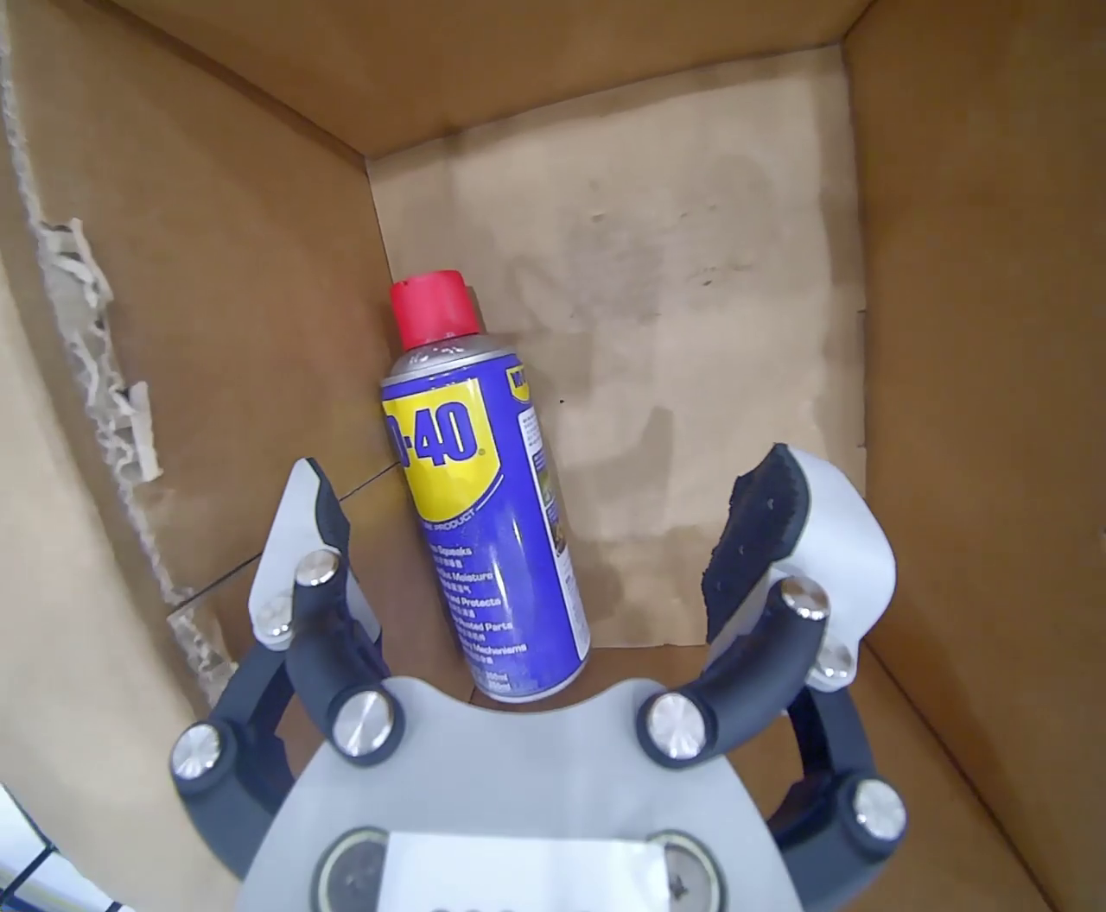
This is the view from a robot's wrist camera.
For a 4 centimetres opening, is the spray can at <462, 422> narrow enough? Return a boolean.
false

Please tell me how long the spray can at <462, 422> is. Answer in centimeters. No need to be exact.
19 centimetres

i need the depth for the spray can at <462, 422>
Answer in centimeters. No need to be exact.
16 centimetres

